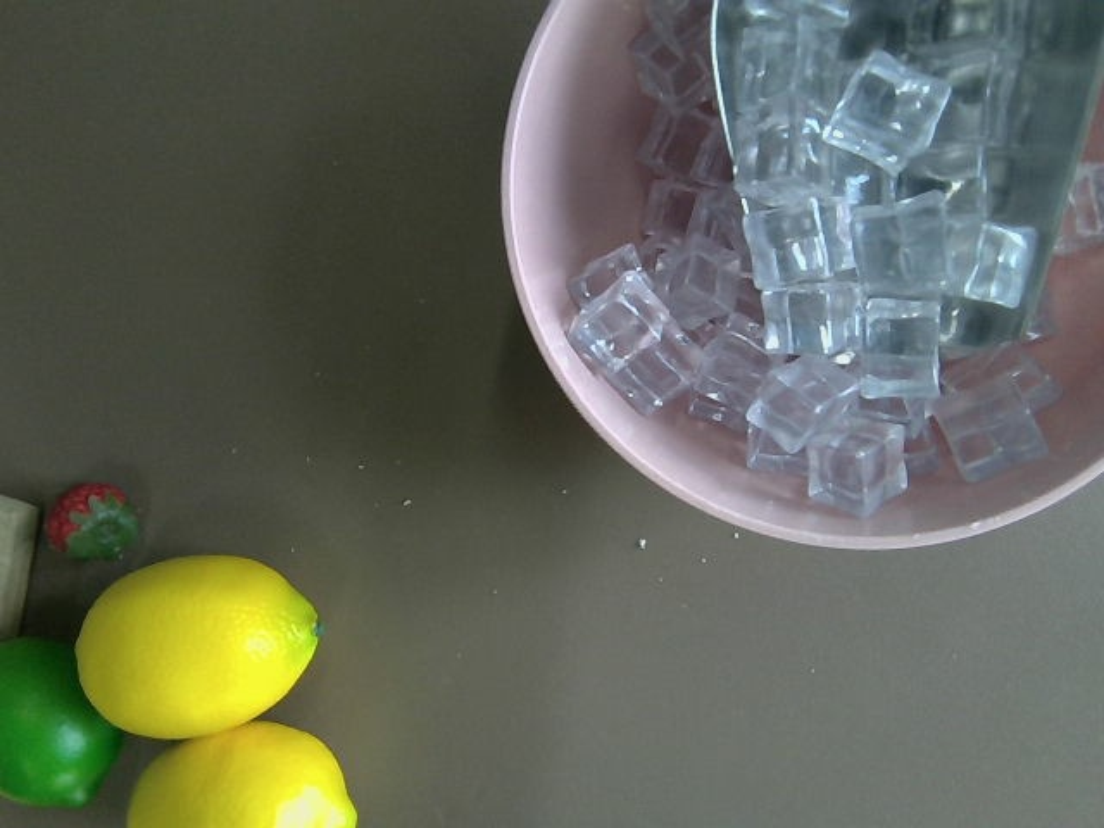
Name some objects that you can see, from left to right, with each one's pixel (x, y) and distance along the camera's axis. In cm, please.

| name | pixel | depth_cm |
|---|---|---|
| green lime | [56, 749] | 30.4 |
| red strawberry | [90, 520] | 31.9 |
| yellow lemon | [188, 646] | 28.2 |
| yellow lemon | [254, 773] | 29.1 |
| pink bowl | [573, 188] | 26.7 |
| clear ice cube | [597, 275] | 26.8 |
| clear ice cube | [627, 333] | 25.2 |
| clear ice cube | [735, 363] | 25.7 |
| clear ice cube | [763, 452] | 26.0 |
| clear ice cube | [787, 245] | 22.9 |
| clear ice cube | [799, 397] | 23.6 |
| clear ice cube | [806, 318] | 23.1 |
| clear ice cube | [856, 464] | 23.4 |
| clear ice cube | [889, 111] | 21.6 |
| clear ice cube | [899, 357] | 22.7 |
| clear ice cube | [899, 247] | 22.1 |
| clear ice cube | [989, 428] | 23.4 |
| clear ice cube | [1001, 273] | 21.9 |
| clear ice cube | [1013, 361] | 24.3 |

